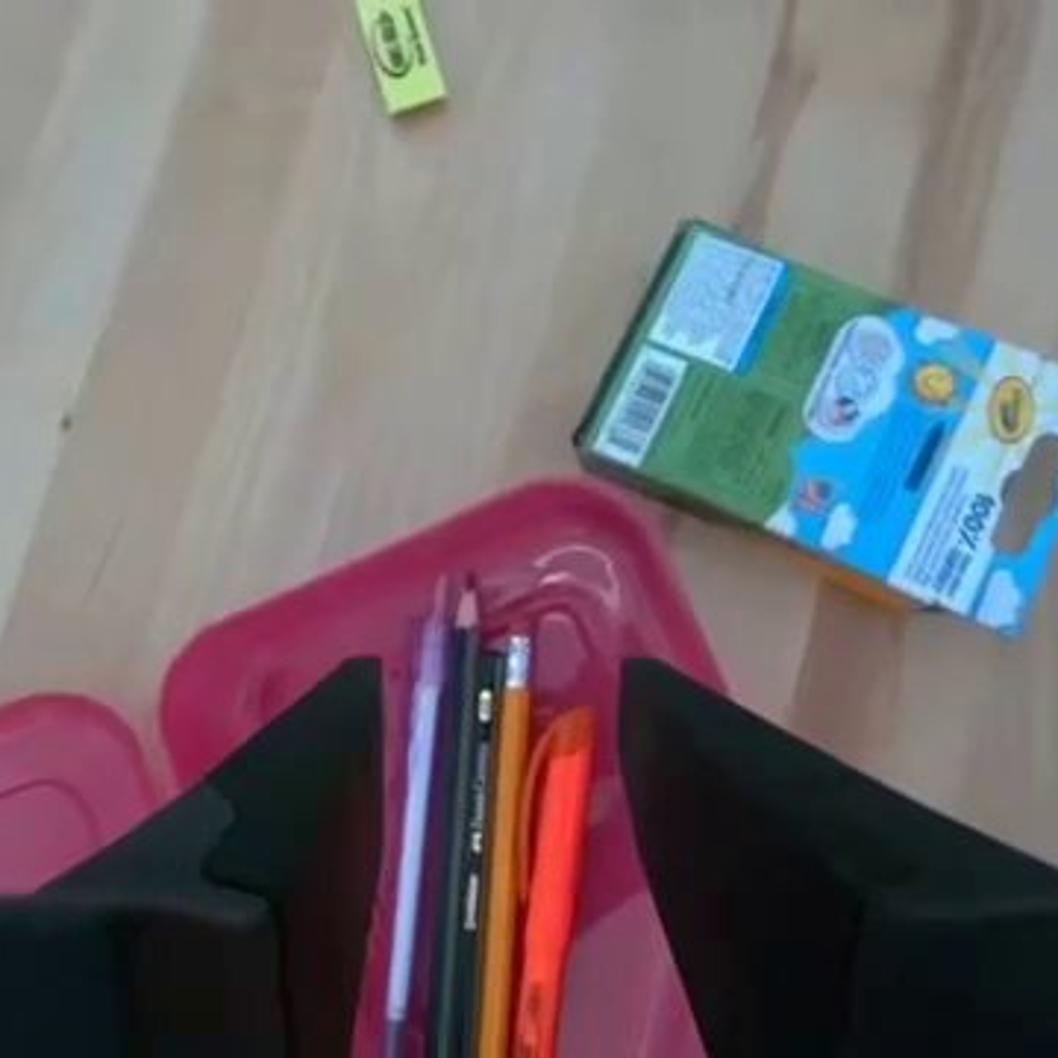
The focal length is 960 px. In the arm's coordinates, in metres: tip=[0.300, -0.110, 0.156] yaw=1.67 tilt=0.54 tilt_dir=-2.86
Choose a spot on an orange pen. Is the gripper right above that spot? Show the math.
Orange pen: pixel (565, 750)
Where the gripper would land: (520, 711)
Gap right in the picture ~ 0.011 m
Gap up in the picture ~ -0.010 m
Picture right, in the arm's axes = (cos(yaw), sin(yaw)) = (cos(1.67), sin(1.67)) = (-0.099, 0.995)
Picture up, in the arm's axes = (-sin(yaw), cos(yaw)) = (-0.995, -0.099)
Move = gap right * picture right + gap up * picture up = 0.011 * (-0.099, 0.995) + (-0.010) * (-0.995, -0.099) = (0.009, 0.012) m
Goal = tip + move = (0.300, -0.110) + (0.009, 0.012) = (0.309, -0.098) m
Distance to move = sqrt(0.009**2 + 0.012**2) = 0.015 m
Lined up (within 0.02 m)? 0.015 < 0.02, so yes
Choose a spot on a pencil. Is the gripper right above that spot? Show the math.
Pencil: pixel (459, 703)
Where the gripper would land: (520, 711)
Gap right in the picture ~ -0.016 m
Gap up in the picture ~ 0.003 m
Picture right, in the arm's axes = (cos(yaw), sin(yaw)) = (cos(1.67), sin(1.67)) = (-0.099, 0.995)
Picture up, in the arm's axes = (-sin(yaw), cos(yaw)) = (-0.995, -0.099)
Move = gap right * picture right + gap up * picture up = -0.016 * (-0.099, 0.995) + 0.003 * (-0.995, -0.099) = (-0.001, -0.016) m
Goal = tip + move = (0.300, -0.110) + (-0.001, -0.016) = (0.299, -0.126) m
Distance to move = sqrt((-0.001)**2 + (-0.016)**2) = 0.016 m
Lined up (within 0.02 m)? 0.016 < 0.02, so yes
